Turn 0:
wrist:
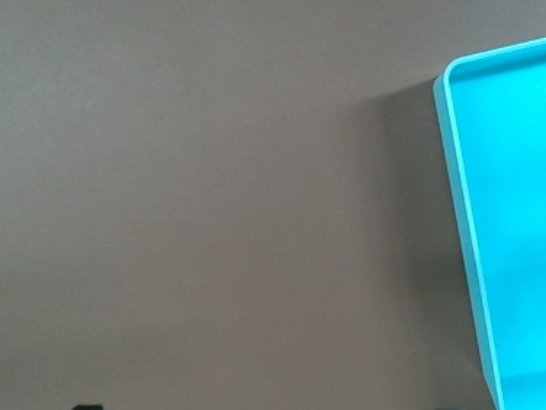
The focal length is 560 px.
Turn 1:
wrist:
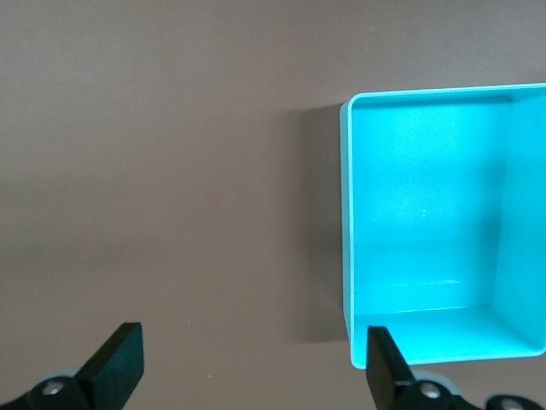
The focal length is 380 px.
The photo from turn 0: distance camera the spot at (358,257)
about 20.7 in
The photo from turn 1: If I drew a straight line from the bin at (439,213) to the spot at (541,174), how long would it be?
about 5.0 in
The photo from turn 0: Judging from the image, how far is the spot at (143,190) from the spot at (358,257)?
about 8.3 in
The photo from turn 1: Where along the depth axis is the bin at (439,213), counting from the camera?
about 20.2 in
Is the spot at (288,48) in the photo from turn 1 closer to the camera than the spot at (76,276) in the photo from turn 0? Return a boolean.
true
